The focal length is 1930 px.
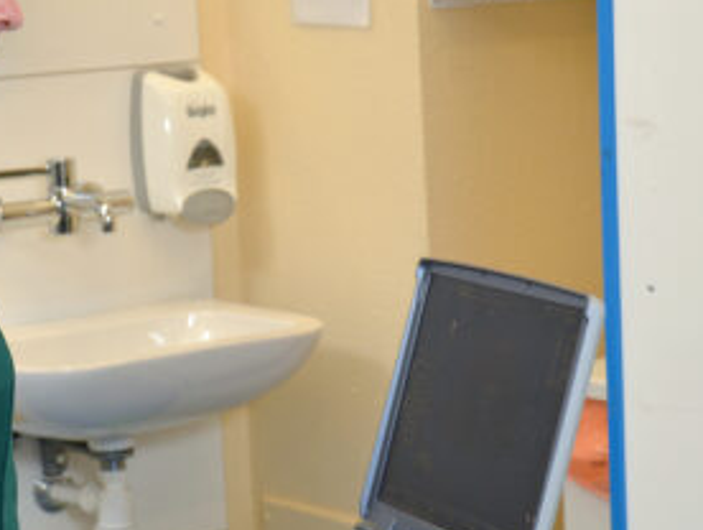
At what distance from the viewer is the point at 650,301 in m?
2.56

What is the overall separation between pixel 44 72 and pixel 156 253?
1.28 ft

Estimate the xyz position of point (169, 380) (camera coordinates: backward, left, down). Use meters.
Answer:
(-3.03, 0.29, 0.18)

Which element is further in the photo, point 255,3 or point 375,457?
point 255,3

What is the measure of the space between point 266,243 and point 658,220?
120 centimetres

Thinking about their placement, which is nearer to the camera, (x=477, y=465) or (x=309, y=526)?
(x=477, y=465)

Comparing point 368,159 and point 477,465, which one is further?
point 368,159

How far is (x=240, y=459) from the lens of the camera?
365 centimetres

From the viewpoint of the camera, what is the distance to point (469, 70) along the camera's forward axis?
3273 millimetres

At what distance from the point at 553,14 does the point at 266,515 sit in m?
1.09

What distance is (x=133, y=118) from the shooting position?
3381 mm

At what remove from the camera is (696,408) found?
2.52 m

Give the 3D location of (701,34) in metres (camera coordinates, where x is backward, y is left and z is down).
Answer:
(-2.46, -0.44, -0.29)

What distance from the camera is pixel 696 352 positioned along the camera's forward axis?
8.24ft

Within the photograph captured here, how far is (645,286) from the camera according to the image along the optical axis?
8.41ft

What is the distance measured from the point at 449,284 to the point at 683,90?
734mm

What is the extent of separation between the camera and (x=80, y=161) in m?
3.34

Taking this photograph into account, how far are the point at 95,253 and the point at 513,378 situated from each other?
1.73 meters

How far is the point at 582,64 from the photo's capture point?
135 inches

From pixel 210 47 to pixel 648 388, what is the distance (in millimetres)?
1320

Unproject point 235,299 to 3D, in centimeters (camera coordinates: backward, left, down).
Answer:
(-366, 22, 7)
